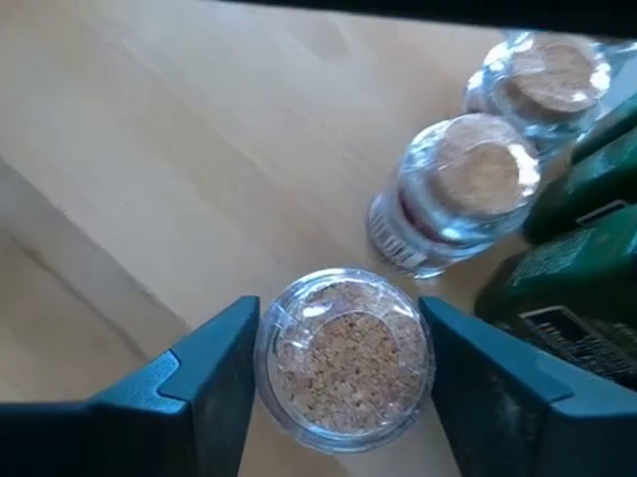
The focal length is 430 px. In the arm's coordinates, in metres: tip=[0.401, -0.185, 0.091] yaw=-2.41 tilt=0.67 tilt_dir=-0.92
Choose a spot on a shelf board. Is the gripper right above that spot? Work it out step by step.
Shelf board: at (106, 172)
Going straight down, the gripper lands at: (339, 313)
Error right in the picture ≈ -0.085 m
Error up in the picture ≈ 0.063 m
Picture right, in the arm's axes = (cos(yaw), sin(yaw)) = (cos(-2.41), sin(-2.41)) = (-0.744, -0.668)
Picture up, in the arm's axes = (-sin(yaw), cos(yaw)) = (0.668, -0.744)
Move = error right × picture right + error up × picture up = -0.085 × (-0.744, -0.668) + 0.063 × (0.668, -0.744) = (0.105, 0.010) m
Goal = tip + move = (0.401, -0.185) + (0.105, 0.010) = (0.506, -0.175) m
Distance to move = √(0.105² + 0.010²) = 0.105 m
Lined up (within 0.02 m)? 0.105 ≥ 0.02, so no
